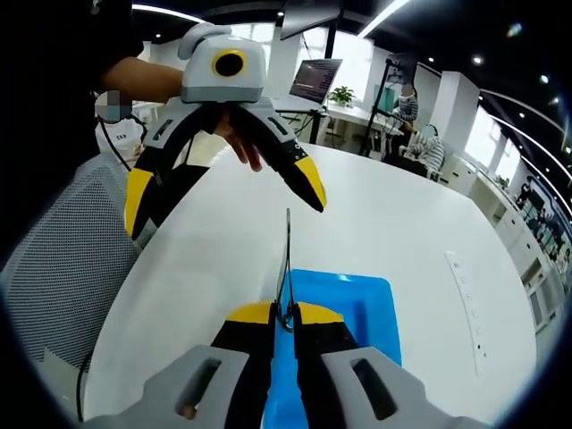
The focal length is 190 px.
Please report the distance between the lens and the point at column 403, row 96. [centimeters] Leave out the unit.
152.0
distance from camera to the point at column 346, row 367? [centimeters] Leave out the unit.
4.6
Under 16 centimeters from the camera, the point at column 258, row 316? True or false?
True
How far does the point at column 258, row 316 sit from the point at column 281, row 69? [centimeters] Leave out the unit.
420.5
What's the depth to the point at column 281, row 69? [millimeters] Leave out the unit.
2949
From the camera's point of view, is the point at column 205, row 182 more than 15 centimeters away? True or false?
True
